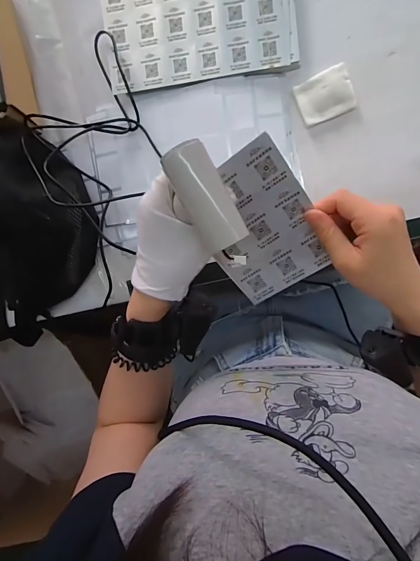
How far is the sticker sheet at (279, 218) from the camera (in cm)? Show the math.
Edge pixels: (227, 159), (295, 283)
Actual size ≈ 12.9 cm
Apparent size = √((295 - 227)² + (283 - 159)²) = 141 px
Focal length ≈ 330 px
Distance from the camera = focal length × actual size / apparent size = 330 × 12.9 / 141 = 30.2 cm
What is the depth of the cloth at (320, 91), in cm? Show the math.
Edge pixels: (298, 107), (352, 84)
Actual size ≈ 6.7 cm
Apparent size = √((352 - 298)² + (107 - 84)²) = 59 px
Distance from the camera = focal length × actual size / apparent size = 330 × 6.7 / 59 = 37.5 cm
